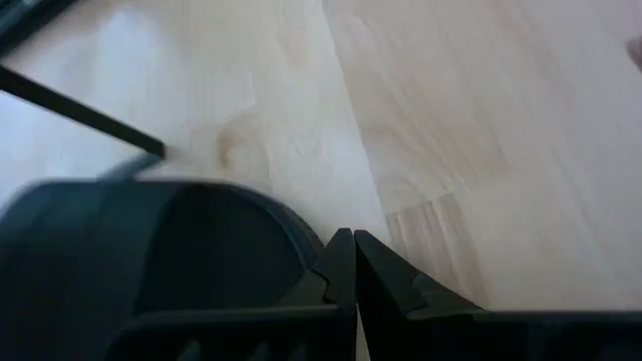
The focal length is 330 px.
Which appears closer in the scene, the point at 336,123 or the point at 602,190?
the point at 602,190

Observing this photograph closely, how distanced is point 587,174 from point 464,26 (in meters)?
0.077

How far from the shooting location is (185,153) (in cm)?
18.7

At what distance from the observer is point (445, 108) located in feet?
0.431

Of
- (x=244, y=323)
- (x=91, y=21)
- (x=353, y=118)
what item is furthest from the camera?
(x=91, y=21)

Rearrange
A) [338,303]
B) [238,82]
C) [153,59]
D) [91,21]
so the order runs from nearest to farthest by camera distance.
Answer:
[338,303] → [238,82] → [153,59] → [91,21]

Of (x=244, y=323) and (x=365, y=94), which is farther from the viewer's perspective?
(x=365, y=94)

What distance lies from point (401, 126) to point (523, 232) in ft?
0.198

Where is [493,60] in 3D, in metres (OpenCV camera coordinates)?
(0.068, -0.050, 0.129)

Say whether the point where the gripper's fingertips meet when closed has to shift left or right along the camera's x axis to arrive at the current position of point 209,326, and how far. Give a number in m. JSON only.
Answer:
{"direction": "left", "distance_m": 0.023}

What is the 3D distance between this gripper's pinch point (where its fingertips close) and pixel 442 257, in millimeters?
34

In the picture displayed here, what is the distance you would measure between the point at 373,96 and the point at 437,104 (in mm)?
29

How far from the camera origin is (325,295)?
0.209 feet

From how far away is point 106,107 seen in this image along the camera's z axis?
0.234 m

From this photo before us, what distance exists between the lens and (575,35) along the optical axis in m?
0.119

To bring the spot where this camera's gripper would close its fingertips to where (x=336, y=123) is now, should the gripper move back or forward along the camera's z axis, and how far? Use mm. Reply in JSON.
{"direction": "forward", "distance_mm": 41}

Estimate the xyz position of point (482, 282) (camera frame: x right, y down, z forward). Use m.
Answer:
(0.053, 0.033, 0.109)

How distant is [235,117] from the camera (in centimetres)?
17.8

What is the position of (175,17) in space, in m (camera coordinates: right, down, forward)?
(-0.107, -0.120, 0.231)

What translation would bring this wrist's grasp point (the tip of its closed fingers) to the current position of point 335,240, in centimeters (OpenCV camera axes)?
(-0.7, -0.2, -1.3)

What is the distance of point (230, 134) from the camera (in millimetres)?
176

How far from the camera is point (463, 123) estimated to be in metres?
0.127

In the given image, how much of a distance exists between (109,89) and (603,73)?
288 mm

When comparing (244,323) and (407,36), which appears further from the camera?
(407,36)

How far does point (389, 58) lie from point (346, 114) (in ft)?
0.107

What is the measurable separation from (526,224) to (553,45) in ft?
0.228

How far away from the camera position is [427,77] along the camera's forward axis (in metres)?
0.139
